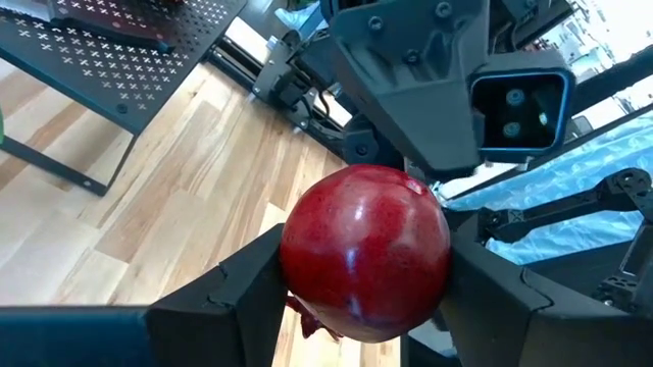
- the pomegranate fingertip range (millimeters): 32
